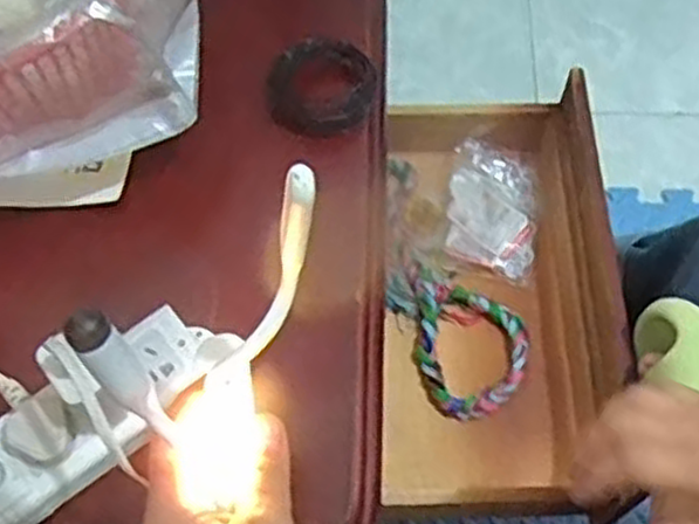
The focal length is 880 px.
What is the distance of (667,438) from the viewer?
42.5 cm

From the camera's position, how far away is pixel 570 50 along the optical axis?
4.080 ft

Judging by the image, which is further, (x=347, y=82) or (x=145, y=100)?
(x=347, y=82)

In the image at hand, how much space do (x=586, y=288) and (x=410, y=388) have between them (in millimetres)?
165

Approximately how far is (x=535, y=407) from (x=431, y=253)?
0.164 metres

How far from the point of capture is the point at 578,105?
74.3 cm

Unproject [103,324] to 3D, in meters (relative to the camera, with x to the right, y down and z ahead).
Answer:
(-0.079, 0.020, 0.286)

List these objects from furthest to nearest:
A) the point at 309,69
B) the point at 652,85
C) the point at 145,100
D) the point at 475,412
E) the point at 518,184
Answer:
the point at 652,85
the point at 518,184
the point at 475,412
the point at 309,69
the point at 145,100

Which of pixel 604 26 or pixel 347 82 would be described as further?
pixel 604 26

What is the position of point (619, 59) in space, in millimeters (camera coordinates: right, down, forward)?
(380, -285, 1223)

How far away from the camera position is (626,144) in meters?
1.159

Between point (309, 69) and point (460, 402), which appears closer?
point (309, 69)

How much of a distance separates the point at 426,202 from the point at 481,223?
5.3 centimetres

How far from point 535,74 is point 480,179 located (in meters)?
0.493

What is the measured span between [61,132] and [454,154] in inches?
14.81

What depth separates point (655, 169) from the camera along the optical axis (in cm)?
114.7

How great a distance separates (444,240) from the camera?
781 millimetres

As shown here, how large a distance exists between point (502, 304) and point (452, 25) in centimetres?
60.8

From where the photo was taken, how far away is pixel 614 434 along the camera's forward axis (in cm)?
44.5

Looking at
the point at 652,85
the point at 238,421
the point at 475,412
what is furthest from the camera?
the point at 652,85

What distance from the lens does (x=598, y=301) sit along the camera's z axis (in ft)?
2.217

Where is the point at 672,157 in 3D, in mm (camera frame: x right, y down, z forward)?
(431, -140, 1160)

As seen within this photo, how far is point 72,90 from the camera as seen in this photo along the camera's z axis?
21.34 inches
